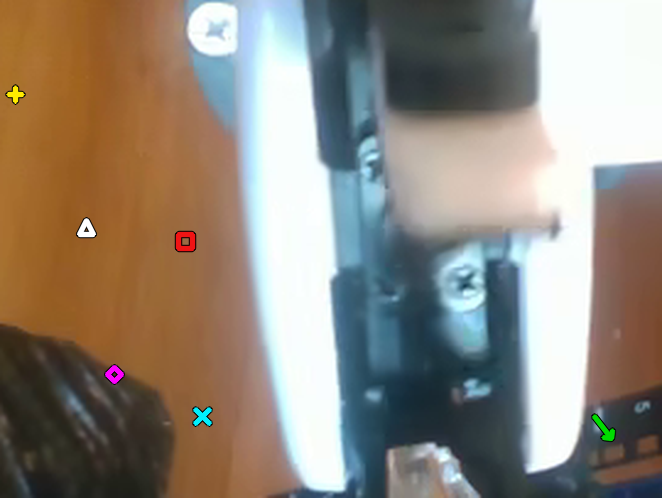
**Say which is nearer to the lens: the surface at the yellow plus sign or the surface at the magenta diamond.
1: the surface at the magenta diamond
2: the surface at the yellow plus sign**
1

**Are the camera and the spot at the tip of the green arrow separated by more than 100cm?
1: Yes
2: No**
2

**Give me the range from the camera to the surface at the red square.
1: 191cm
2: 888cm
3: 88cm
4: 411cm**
1

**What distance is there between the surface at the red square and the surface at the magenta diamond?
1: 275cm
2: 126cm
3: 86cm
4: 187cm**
2

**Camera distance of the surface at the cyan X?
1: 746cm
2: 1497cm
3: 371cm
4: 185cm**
4

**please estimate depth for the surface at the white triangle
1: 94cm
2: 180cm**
2

